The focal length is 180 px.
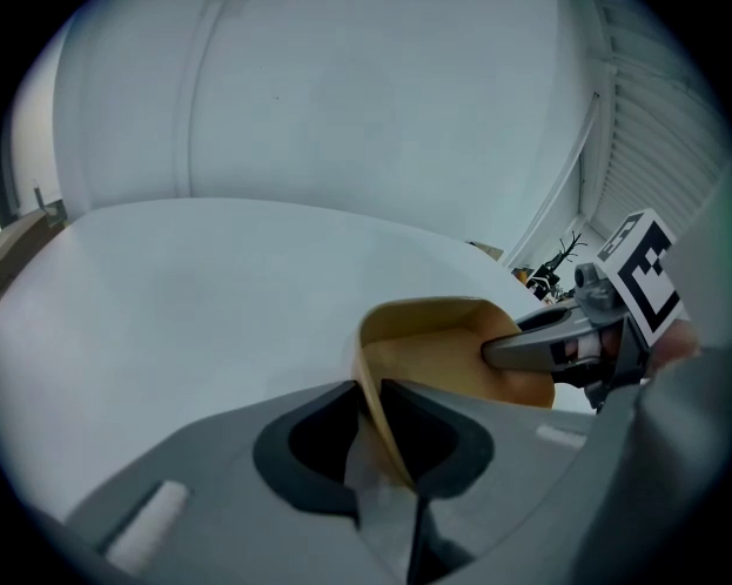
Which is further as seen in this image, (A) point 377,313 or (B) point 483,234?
(B) point 483,234

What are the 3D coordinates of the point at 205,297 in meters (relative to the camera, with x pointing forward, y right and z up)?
(0.122, -0.139, -0.004)

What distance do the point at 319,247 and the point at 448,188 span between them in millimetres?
540

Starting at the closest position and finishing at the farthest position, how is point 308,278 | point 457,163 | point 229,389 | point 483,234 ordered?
point 229,389 < point 308,278 < point 457,163 < point 483,234

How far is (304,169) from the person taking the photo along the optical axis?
33.5 centimetres

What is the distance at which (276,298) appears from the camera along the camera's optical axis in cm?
15.0

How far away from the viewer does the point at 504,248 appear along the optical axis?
1.064 m

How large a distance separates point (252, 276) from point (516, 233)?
4.931 feet

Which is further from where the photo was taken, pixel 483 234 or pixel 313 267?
pixel 483 234

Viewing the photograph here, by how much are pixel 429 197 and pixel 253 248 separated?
21.54 inches

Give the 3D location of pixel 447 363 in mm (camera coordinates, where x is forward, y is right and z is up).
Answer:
(138, 70, -61)

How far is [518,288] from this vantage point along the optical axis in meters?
0.411

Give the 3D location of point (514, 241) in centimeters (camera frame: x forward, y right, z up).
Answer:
(106.9, 110.8, 38.6)

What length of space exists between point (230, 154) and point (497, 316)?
1.653 ft

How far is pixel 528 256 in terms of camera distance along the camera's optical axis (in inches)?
79.65

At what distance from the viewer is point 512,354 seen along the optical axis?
124mm

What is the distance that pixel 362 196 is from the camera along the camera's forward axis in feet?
1.443

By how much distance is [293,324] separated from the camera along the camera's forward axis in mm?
137

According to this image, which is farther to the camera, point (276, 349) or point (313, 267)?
point (313, 267)

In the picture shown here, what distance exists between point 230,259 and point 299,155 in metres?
0.294

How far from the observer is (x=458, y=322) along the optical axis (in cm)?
15.4

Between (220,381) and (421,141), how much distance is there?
596 millimetres

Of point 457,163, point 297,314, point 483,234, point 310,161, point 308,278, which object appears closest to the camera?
point 297,314
